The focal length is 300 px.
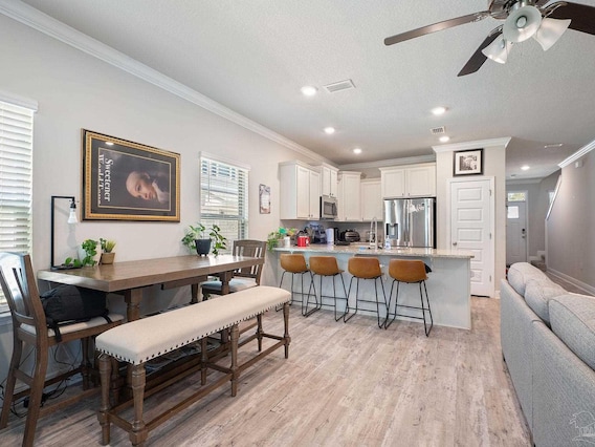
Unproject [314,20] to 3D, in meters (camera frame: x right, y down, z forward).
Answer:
(0.13, -1.53, 2.25)

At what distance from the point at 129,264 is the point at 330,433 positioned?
2012 millimetres

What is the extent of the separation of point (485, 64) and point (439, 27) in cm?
154

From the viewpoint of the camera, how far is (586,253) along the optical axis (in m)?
5.93

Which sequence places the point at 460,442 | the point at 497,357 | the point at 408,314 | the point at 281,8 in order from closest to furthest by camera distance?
the point at 460,442
the point at 281,8
the point at 497,357
the point at 408,314

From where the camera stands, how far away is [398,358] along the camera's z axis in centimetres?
288

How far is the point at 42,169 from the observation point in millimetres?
2230

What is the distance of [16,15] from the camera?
6.84 ft

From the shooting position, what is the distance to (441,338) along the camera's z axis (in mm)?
3371

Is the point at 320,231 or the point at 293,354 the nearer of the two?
the point at 293,354

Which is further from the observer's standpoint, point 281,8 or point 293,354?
point 293,354

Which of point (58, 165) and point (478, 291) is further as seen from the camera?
point (478, 291)

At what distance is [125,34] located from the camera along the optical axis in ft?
7.93

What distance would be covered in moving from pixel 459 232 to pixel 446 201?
23.8 inches

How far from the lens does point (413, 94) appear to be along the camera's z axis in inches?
138

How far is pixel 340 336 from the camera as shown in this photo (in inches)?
136

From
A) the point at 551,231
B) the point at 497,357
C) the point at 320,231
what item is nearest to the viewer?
the point at 497,357

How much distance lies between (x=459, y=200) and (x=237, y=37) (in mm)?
4789

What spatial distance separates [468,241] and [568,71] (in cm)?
311

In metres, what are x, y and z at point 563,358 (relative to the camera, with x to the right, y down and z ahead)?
(1.08, 0.55, 1.24)

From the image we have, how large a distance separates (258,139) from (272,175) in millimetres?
648

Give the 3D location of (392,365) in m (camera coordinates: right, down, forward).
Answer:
(0.86, 1.29, 2.73)

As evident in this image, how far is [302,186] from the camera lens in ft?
17.1
